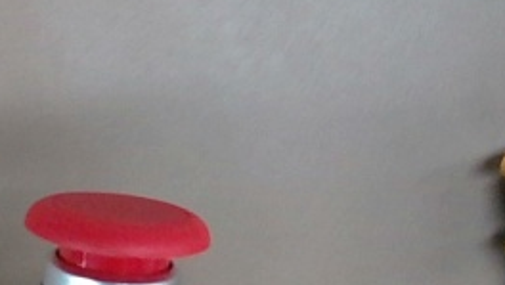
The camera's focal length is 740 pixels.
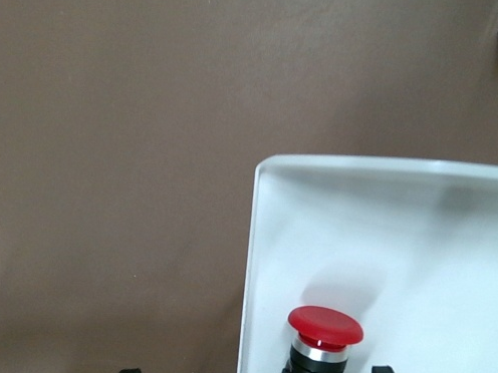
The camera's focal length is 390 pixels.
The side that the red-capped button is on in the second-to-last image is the left.
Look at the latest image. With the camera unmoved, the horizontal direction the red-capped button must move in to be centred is left.
